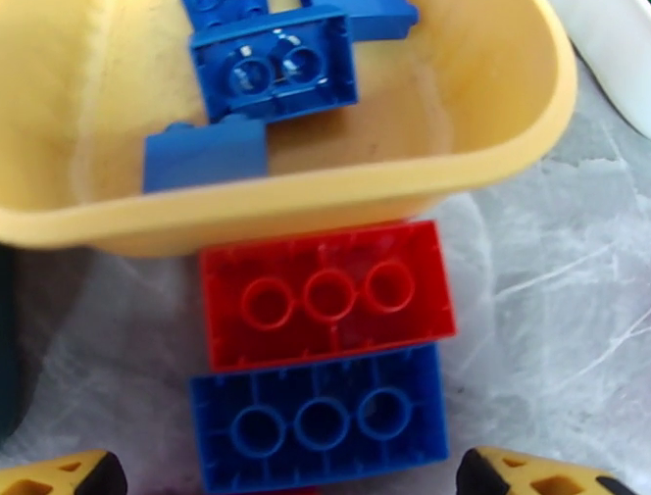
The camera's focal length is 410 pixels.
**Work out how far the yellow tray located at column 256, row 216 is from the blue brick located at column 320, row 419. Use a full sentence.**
A straight line from the yellow tray located at column 256, row 216 to the blue brick located at column 320, row 419 would be 5.9 cm long.

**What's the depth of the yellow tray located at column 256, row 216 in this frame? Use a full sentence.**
The distance between the lens and the yellow tray located at column 256, row 216 is 6.5 cm.

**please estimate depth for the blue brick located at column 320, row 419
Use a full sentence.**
The depth of the blue brick located at column 320, row 419 is 9.8 cm.

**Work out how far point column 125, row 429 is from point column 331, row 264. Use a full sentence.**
Point column 331, row 264 lies at a distance from point column 125, row 429 of about 8.4 cm.

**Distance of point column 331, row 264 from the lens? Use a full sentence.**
The image puts point column 331, row 264 at a depth of 10.7 cm.

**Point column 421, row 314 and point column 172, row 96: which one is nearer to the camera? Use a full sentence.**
Comparing how far point column 421, row 314 and point column 172, row 96 are from the camera, the nearer is point column 421, row 314.

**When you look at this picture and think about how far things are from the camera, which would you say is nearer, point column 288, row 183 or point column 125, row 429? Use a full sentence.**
Of point column 288, row 183 and point column 125, row 429, the camera is closer to point column 288, row 183.

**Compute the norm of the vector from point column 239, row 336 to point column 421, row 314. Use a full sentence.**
The distance from point column 239, row 336 to point column 421, row 314 is 4.7 cm.

